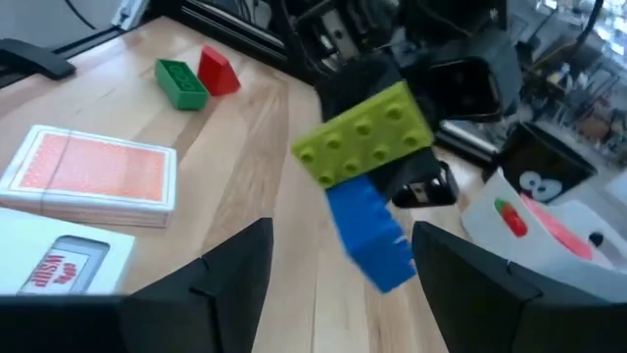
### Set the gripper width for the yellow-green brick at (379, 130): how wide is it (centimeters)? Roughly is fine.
approximately 3 centimeters

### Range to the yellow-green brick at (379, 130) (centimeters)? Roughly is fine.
approximately 15 centimeters

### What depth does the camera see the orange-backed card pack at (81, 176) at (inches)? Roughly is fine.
approximately 8 inches

